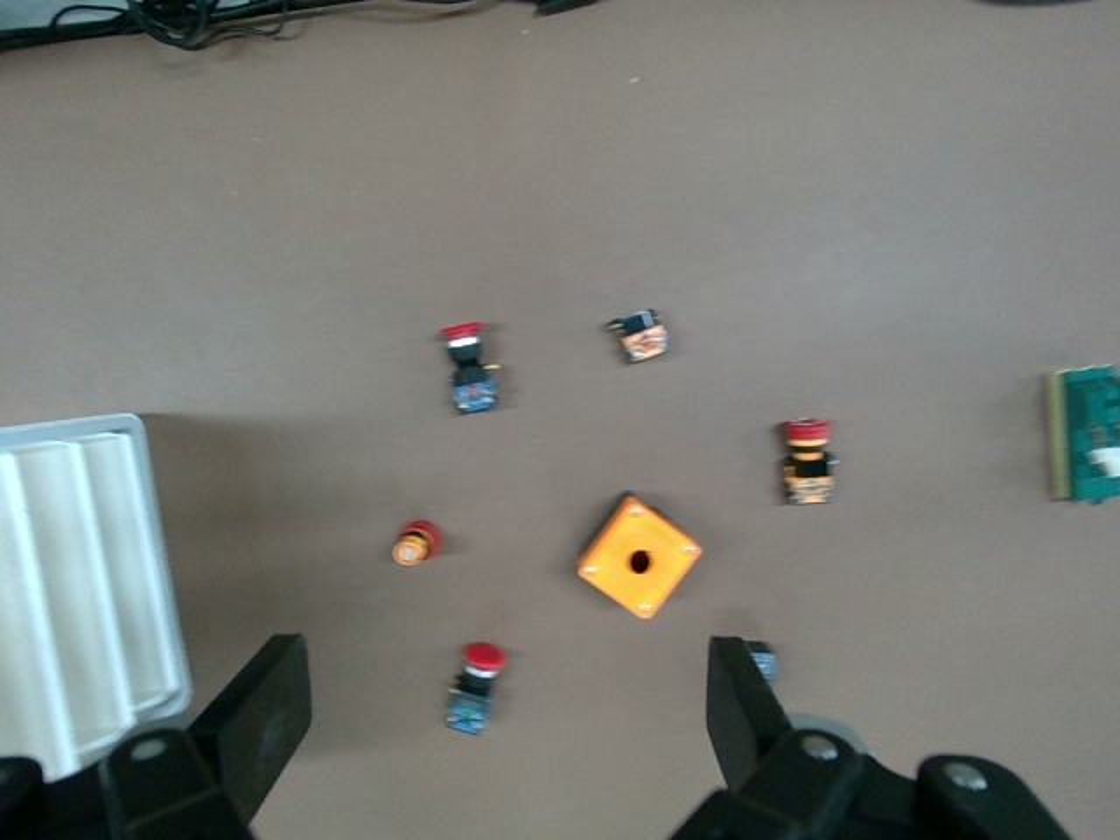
For the orange box, the width is 8.0cm.
By my estimate, the white ribbed plastic tray is 56.0cm from the camera.
